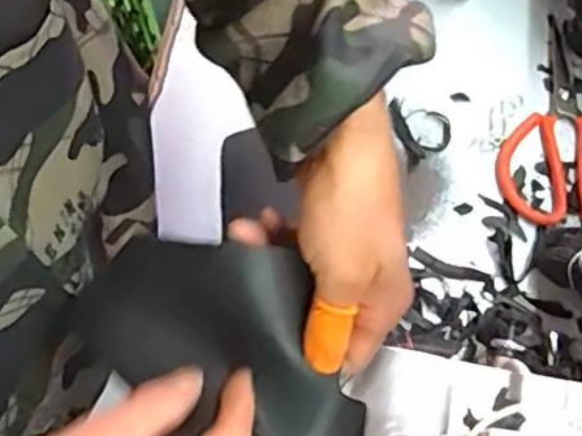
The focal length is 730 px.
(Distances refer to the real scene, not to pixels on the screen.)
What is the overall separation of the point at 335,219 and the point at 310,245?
18 millimetres

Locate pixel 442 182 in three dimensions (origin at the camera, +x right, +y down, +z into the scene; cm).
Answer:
(12.1, -2.8, 57.0)

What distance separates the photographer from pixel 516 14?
625 millimetres

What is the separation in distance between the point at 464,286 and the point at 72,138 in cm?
30.5

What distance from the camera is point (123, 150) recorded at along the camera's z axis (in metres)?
0.471

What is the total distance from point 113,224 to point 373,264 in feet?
0.684

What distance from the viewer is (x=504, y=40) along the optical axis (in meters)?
0.618

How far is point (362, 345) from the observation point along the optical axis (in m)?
0.353

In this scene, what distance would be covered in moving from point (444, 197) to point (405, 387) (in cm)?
22.1

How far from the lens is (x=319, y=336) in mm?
343

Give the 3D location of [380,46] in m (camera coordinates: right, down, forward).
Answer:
(0.040, -0.075, 0.313)

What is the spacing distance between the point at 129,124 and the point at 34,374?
0.542ft

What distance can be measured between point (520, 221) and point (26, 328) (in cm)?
36.4

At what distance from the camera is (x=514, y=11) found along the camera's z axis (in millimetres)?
626

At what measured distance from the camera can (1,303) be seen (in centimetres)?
34.5

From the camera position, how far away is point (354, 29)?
0.320m

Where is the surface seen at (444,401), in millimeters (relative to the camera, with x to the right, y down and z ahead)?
(80, 95, 377)

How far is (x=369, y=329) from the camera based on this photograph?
0.348 metres
